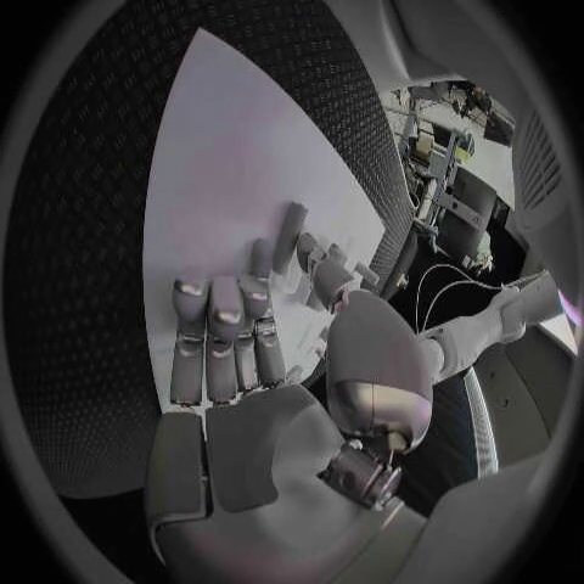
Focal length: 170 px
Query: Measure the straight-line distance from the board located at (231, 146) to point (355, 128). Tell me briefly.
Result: Around 13.2cm.
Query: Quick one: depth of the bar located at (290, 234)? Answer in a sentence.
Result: The camera is 12.8cm from the bar located at (290, 234).
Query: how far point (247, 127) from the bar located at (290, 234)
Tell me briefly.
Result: Straight line: 7.1cm.
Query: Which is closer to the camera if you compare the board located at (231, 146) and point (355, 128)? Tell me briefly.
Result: Closer: the board located at (231, 146)
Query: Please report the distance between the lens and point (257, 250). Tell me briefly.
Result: Approximately 11.9cm.
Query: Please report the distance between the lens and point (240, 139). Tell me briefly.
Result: About 7.7cm from the camera.
